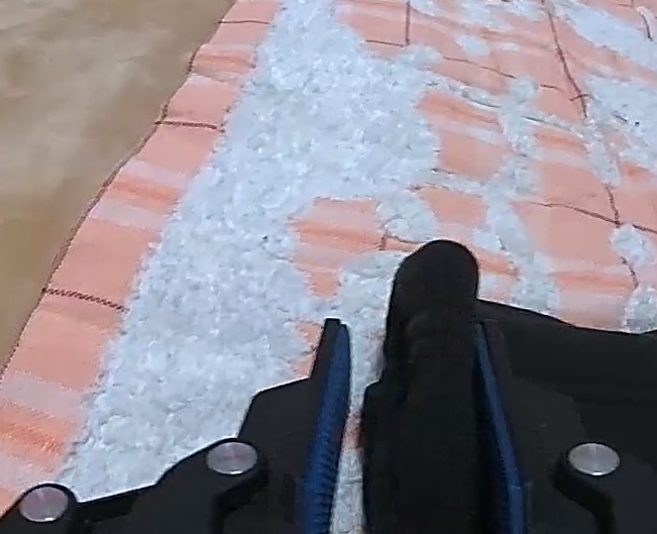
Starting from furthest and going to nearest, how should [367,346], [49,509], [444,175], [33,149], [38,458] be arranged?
1. [444,175]
2. [33,149]
3. [367,346]
4. [38,458]
5. [49,509]

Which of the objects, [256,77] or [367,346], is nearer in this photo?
[367,346]

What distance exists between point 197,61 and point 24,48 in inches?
2.84

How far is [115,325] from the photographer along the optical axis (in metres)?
0.14

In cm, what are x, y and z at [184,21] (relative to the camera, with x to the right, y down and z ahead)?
(-6.2, -9.9, 23.8)

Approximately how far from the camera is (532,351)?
0.439ft

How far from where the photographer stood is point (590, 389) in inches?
5.06

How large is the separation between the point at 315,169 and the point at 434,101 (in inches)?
2.53

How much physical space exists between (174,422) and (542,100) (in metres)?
0.19

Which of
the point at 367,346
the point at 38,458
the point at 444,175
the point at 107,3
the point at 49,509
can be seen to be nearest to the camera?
the point at 49,509

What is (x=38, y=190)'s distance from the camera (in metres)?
0.17

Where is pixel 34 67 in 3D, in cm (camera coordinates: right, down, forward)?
(-11.1, -7.0, 20.4)

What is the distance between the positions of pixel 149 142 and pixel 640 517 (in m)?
0.17

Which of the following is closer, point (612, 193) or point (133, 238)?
point (133, 238)

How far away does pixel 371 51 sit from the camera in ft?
0.78

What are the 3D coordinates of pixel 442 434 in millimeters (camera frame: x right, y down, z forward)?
(20, 31, 110)

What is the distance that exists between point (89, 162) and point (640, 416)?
16.4 centimetres

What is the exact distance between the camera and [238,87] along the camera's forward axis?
0.685ft

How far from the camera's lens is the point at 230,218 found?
17.0cm

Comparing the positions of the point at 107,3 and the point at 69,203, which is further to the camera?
the point at 107,3

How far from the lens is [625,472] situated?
7.3 cm

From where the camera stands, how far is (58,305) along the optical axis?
14.2 centimetres

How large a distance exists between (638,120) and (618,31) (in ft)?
0.30
